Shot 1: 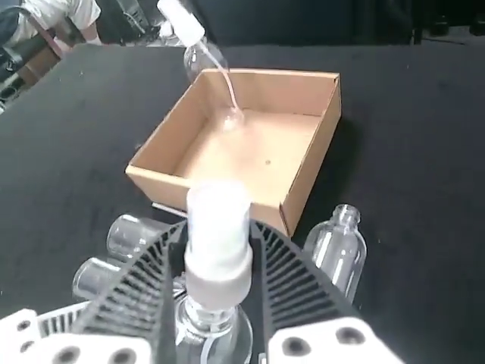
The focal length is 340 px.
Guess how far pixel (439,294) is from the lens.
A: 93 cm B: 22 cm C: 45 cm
B
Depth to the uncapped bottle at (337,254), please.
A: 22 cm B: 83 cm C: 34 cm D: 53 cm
A
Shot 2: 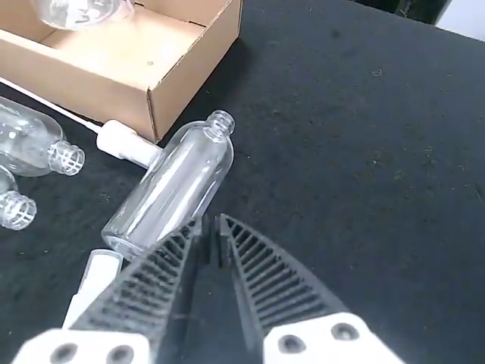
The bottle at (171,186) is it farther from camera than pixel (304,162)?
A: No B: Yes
A
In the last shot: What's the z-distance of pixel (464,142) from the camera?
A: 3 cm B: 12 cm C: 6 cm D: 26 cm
D
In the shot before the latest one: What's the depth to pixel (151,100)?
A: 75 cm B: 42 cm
B
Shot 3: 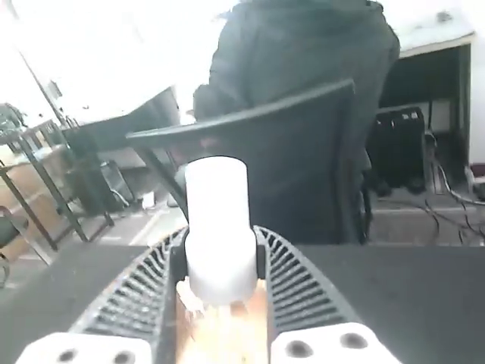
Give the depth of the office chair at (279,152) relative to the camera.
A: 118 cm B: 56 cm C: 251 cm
B
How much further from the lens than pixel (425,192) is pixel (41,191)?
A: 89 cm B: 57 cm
B
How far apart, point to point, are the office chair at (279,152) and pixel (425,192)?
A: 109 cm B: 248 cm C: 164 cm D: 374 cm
A
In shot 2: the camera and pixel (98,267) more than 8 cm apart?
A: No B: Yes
B
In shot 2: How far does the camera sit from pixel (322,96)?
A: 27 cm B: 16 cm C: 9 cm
A
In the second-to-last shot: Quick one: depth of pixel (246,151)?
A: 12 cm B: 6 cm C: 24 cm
C
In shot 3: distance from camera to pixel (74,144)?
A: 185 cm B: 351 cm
A
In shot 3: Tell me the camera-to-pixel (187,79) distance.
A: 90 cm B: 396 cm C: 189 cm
C
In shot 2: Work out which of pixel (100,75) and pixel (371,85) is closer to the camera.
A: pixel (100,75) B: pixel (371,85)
A
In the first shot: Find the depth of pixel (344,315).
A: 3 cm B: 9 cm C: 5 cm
B
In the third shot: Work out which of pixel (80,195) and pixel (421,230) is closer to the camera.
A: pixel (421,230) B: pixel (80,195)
A
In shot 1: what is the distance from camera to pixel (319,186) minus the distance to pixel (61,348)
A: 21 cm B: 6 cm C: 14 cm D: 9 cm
A
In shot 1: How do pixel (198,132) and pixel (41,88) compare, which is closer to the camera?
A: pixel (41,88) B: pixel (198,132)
B
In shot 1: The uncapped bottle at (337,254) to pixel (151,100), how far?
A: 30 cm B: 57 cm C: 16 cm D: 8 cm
A
